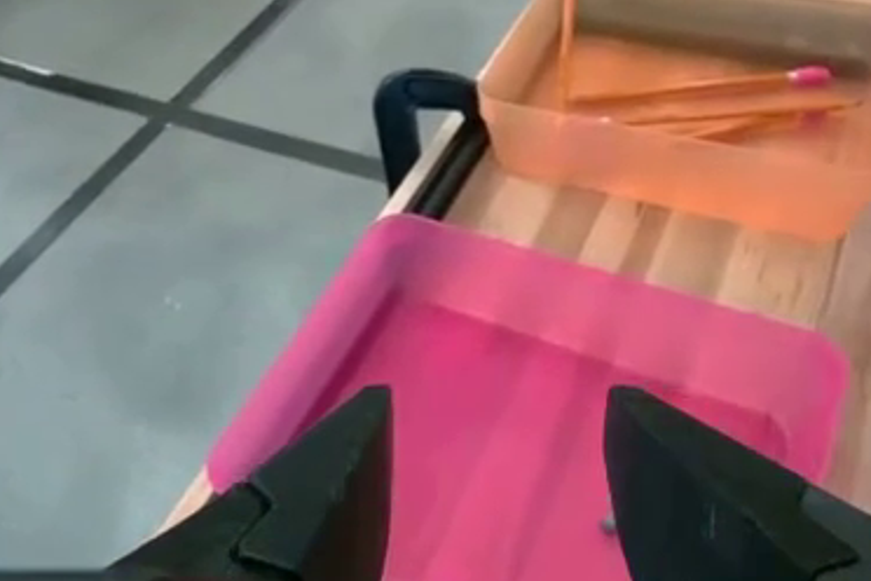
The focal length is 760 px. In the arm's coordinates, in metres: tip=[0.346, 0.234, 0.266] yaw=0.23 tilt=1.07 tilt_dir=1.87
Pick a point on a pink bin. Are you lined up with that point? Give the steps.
Pink bin: at (497, 331)
Where the gripper would land if lowered vertically: below the picture
Gap right in the picture: about -0.013 m
Gap up in the picture: about 0.227 m
Picture right, in the arm's axes = (cos(yaw), sin(yaw)) = (cos(0.23), sin(0.23)) = (0.974, 0.228)
Picture up, in the arm's axes = (-sin(yaw), cos(yaw)) = (-0.228, 0.974)
Move = gap right * picture right + gap up * picture up = -0.013 * (0.974, 0.228) + 0.227 * (-0.228, 0.974) = (-0.064, 0.218) m
Goal = tip + move = (0.346, 0.234) + (-0.064, 0.218) = (0.282, 0.452) m
Distance to move = sqrt((-0.064)^2 + 0.218^2) = 0.227 m
Lined up (within 0.02 m)? 0.227 >= 0.02, so no
